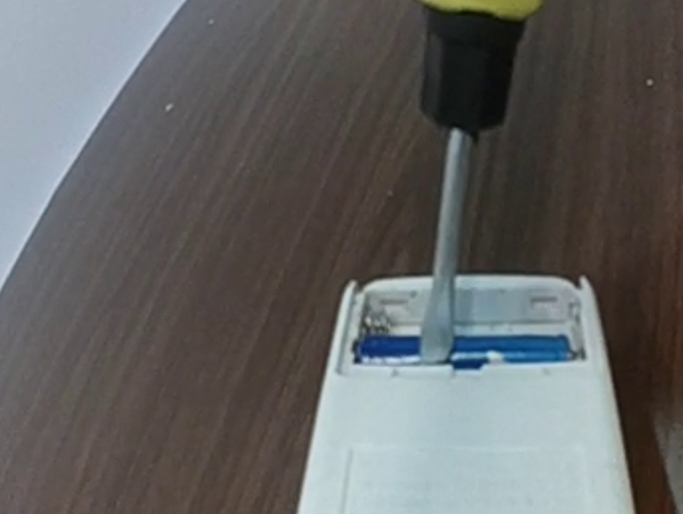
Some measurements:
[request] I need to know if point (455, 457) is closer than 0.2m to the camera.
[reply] Yes
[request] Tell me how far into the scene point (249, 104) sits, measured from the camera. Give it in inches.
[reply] It's 14.2in away.
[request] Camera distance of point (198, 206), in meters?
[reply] Estimated at 0.327m.
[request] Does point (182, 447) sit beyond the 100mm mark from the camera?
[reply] Yes
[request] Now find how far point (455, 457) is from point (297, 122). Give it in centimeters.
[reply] 22.9cm
